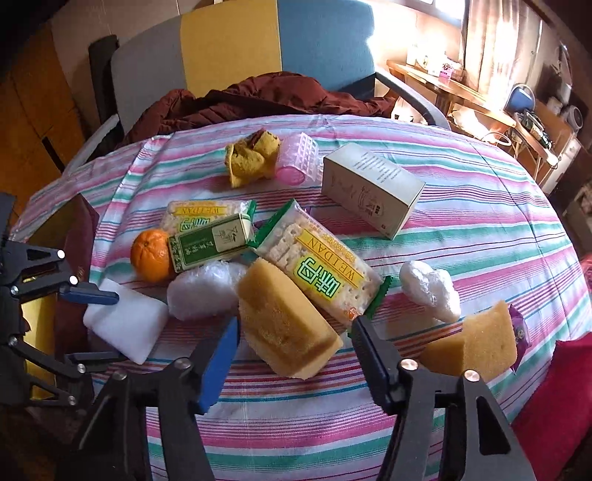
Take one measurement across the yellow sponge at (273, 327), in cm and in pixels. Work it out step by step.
True span ≈ 4.0 cm
Endpoints: (250, 348), (307, 298)
Span in pixels = √((307 - 250)² + (348 - 298)²) = 76 px
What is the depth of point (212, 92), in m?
0.41
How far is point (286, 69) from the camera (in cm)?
63.6
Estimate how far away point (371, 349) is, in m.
0.09
